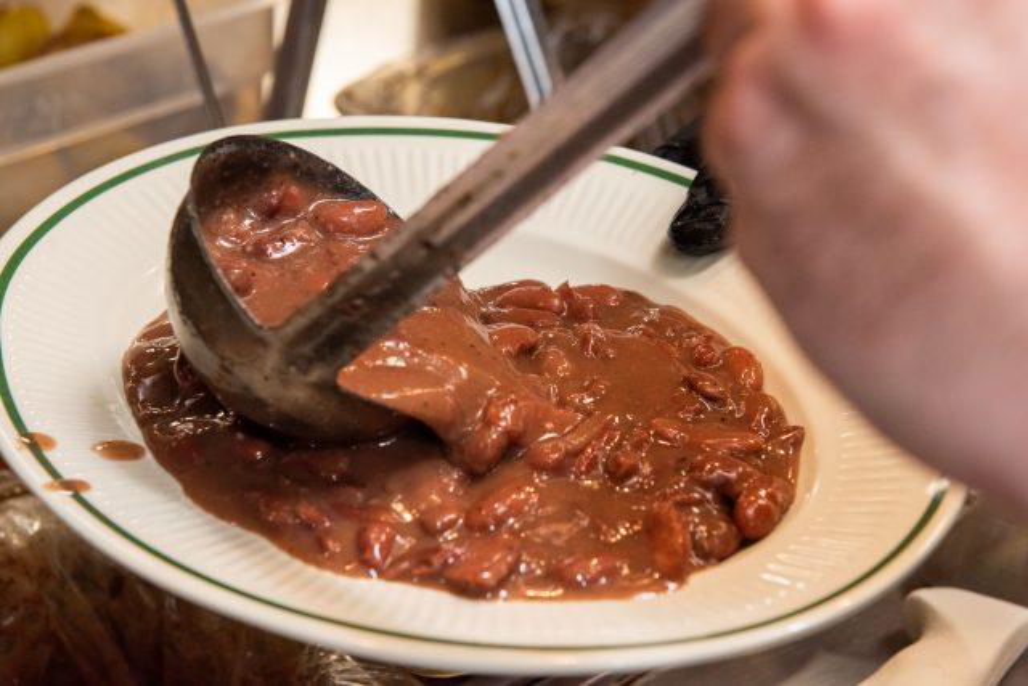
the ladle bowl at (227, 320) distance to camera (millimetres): 468
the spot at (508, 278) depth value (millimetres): 592
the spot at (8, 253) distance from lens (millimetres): 525
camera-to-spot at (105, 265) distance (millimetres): 544
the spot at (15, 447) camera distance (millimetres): 458
